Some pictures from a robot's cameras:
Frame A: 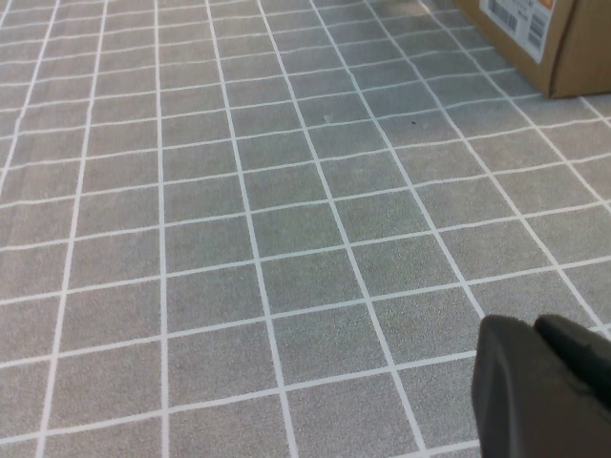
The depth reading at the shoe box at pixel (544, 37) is 38.4 cm.
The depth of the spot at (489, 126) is 38.2 cm.
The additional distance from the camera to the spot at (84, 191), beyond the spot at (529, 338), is 25.3 cm.
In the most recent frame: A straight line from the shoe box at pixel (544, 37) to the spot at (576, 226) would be 14.8 cm long.
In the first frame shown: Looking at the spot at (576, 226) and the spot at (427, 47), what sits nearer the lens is the spot at (576, 226).
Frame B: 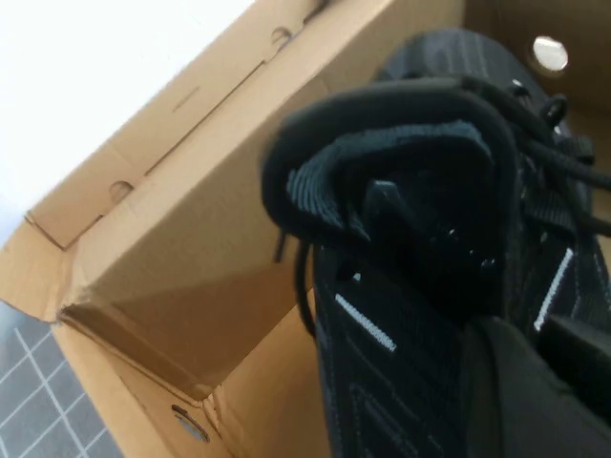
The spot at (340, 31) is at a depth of 33.9 cm.
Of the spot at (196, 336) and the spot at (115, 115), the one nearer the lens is the spot at (196, 336).
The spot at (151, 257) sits 29.5 cm from the camera.
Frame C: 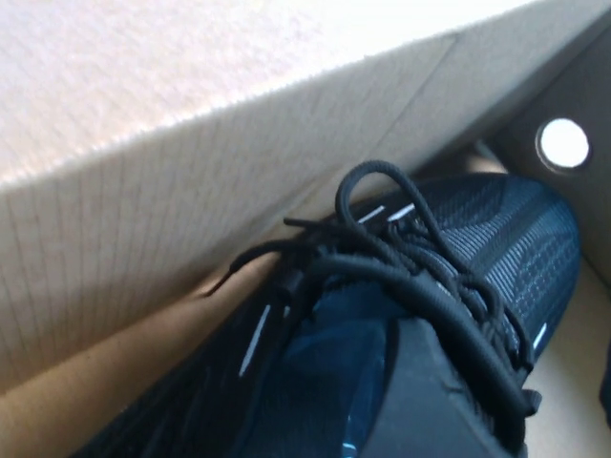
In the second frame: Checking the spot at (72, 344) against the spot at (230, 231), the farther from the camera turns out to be the spot at (230, 231).
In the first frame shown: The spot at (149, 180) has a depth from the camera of 35.6 cm.
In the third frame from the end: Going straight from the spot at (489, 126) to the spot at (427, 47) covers 12.0 cm.
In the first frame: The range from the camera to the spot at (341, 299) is 28.0 cm.
